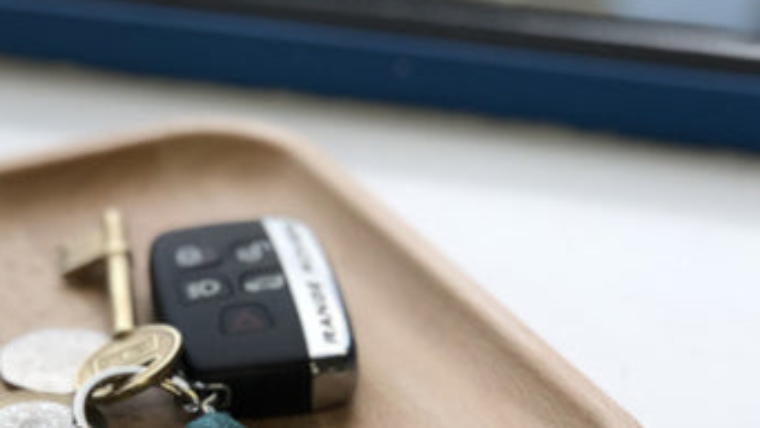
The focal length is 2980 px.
Is the brass key at <123, 313>'s width under 1 centimetre? Nope.
How far off is the car key fob at <257, 313> from whoever took this picture? (Unit: cm) The camera is 62.7 centimetres from the car key fob at <257, 313>.
I'm wondering how far the car key fob at <257, 313> is from the brass key at <123, 313>. (Unit: cm) approx 3.6 centimetres
